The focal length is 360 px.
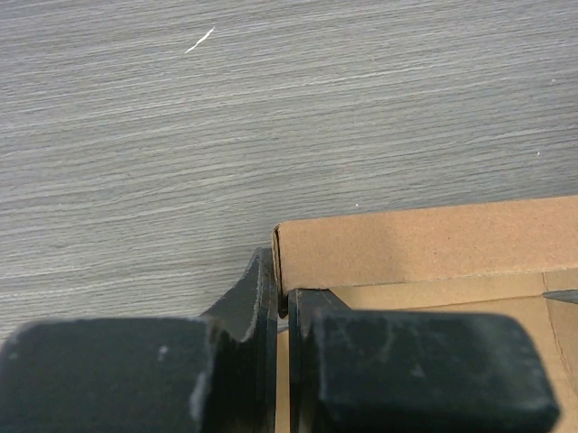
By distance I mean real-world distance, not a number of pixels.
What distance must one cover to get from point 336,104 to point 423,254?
0.133m

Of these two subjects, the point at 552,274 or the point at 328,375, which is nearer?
the point at 328,375

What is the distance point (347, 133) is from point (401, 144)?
1.23 inches

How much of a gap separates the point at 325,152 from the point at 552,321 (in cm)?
14.2

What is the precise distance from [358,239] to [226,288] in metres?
0.100

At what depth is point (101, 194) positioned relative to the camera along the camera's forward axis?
0.203 m

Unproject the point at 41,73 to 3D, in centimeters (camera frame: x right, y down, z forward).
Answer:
(-16.1, -9.4, 22.6)

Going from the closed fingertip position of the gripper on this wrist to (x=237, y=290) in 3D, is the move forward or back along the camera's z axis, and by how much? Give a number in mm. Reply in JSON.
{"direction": "back", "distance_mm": 48}

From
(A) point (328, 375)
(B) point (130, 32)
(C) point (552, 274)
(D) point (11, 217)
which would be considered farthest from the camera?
(B) point (130, 32)

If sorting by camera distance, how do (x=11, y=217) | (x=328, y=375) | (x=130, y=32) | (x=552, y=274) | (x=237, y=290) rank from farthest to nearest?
(x=130, y=32) > (x=11, y=217) > (x=552, y=274) > (x=237, y=290) > (x=328, y=375)

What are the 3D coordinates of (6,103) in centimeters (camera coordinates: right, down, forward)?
(-17.9, -7.3, 22.2)

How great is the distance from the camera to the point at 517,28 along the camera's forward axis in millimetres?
217

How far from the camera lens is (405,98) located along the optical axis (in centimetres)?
20.9

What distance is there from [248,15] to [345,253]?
0.636 ft

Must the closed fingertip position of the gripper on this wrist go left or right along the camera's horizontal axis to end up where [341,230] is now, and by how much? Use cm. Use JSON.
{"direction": "right", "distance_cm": 1.9}

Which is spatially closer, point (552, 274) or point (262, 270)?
point (262, 270)

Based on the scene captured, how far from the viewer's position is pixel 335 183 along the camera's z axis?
198mm

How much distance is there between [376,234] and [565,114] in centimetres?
17.4

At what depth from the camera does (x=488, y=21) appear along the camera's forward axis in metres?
0.220

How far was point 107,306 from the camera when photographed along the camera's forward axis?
0.614ft

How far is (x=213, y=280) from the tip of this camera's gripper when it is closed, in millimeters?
55

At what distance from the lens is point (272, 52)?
0.222 m

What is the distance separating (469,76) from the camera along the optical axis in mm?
211

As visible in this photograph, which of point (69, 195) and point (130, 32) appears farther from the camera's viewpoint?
point (130, 32)

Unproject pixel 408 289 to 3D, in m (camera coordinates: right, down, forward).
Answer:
(0.058, 0.034, 0.172)

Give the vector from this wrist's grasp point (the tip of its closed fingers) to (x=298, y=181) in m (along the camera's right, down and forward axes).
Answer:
(0.008, -0.039, 0.050)

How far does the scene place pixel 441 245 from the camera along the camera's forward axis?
10.4 centimetres
